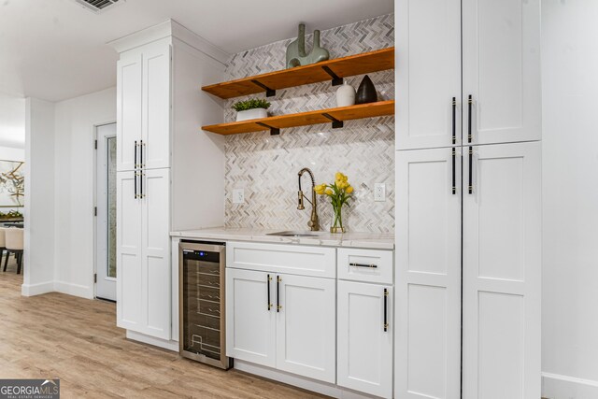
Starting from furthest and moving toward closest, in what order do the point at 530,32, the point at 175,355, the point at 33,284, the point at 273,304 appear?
the point at 33,284
the point at 175,355
the point at 273,304
the point at 530,32

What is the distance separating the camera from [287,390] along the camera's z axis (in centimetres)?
228

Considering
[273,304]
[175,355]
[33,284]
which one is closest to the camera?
[273,304]

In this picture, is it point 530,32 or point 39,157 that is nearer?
point 530,32

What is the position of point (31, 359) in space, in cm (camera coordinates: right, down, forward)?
(-202, 120, 269)

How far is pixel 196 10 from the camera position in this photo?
8.42ft

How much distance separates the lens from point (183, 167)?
288 cm

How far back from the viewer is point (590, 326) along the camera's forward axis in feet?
6.86

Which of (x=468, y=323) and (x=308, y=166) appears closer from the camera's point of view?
(x=468, y=323)

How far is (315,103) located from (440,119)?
119cm

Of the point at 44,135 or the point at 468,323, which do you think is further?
the point at 44,135

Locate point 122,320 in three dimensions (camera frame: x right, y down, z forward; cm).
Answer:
(-151, 103, 305)

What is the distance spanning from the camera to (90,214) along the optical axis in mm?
4500

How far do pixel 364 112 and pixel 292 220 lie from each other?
3.43ft

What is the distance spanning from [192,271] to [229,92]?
154cm

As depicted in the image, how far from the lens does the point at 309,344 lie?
2.21 meters

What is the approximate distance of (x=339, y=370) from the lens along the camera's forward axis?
212 cm

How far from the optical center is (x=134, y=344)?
2.99m

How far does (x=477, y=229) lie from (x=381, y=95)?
1244 millimetres

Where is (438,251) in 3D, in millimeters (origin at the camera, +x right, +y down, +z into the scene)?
(742, 278, 1894)

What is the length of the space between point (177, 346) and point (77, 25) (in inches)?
102

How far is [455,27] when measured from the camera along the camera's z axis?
1885 mm

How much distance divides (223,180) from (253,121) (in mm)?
795
